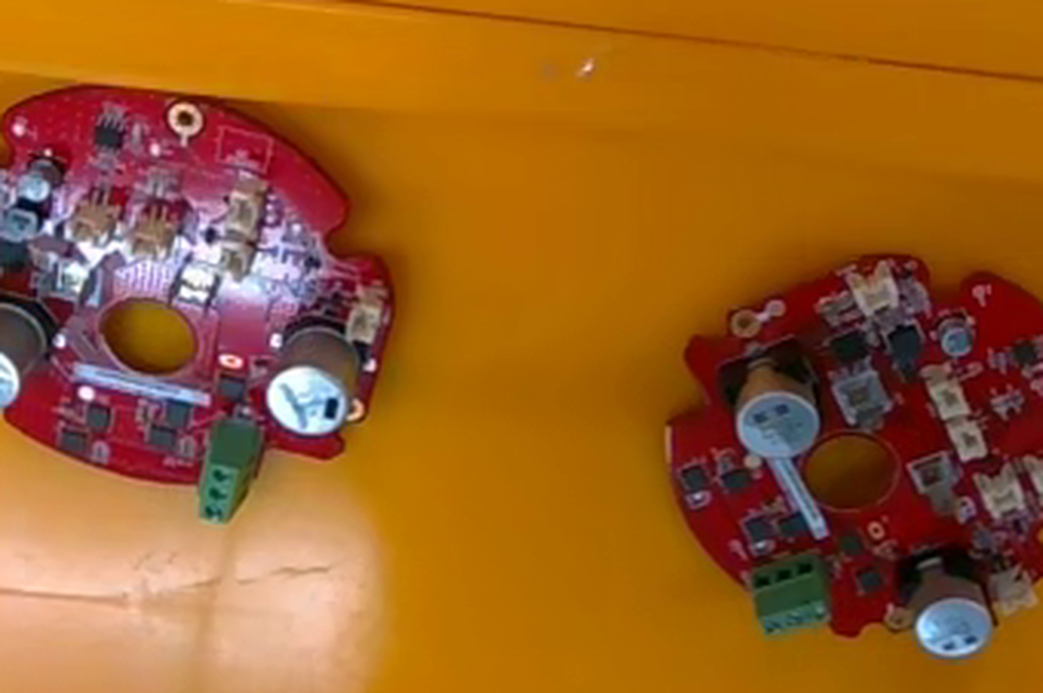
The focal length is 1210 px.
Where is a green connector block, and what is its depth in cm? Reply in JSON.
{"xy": [231, 461], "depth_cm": 24.5}
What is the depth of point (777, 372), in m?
0.24
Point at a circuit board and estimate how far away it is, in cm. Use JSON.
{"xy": [977, 421], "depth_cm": 24.8}
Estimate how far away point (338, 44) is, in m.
0.17
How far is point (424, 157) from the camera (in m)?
0.24
